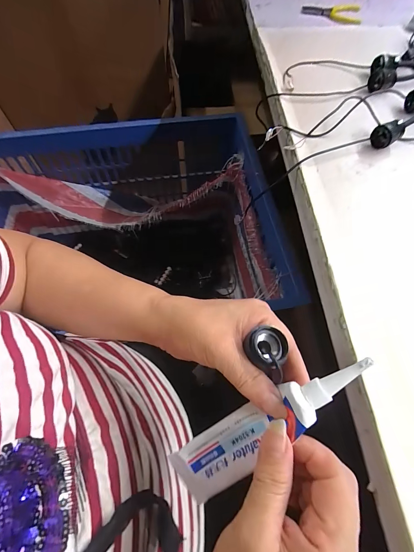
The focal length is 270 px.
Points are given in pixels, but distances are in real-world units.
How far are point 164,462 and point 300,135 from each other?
1.412 ft

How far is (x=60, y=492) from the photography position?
0.536 feet

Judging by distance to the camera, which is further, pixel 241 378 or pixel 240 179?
pixel 240 179

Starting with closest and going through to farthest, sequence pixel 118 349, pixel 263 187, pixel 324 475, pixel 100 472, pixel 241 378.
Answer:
pixel 324 475
pixel 241 378
pixel 100 472
pixel 118 349
pixel 263 187

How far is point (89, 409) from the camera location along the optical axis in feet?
0.76

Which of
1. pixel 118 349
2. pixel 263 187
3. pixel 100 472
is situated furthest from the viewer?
pixel 263 187

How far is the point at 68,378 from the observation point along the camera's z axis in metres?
0.21

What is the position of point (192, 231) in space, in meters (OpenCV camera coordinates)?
(-0.063, -0.191, 1.156)

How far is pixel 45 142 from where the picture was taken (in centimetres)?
78.7

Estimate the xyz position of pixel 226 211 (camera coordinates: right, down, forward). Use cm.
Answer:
(7.8, -25.9, 109.2)

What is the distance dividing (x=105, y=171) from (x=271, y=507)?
95.3 cm

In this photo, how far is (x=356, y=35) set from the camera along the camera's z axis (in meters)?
0.55

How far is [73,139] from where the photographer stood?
79.3cm

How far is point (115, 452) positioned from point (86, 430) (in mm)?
30

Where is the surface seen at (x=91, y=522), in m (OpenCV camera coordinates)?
(-0.082, 0.175, 0.189)

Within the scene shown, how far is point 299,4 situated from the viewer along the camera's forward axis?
587mm

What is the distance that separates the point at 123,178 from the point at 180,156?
0.21 metres

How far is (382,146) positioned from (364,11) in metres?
0.44

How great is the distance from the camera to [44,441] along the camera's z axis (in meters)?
0.17

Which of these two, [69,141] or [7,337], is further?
[69,141]

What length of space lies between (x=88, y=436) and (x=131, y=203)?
904 millimetres

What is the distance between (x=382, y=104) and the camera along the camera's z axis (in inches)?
16.02

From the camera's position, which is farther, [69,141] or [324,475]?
[69,141]
